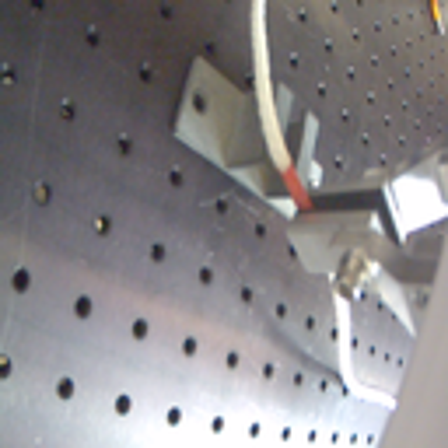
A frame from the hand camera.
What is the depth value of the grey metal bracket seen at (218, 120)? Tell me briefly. The grey metal bracket seen at (218, 120) sits 15.8 cm from the camera.
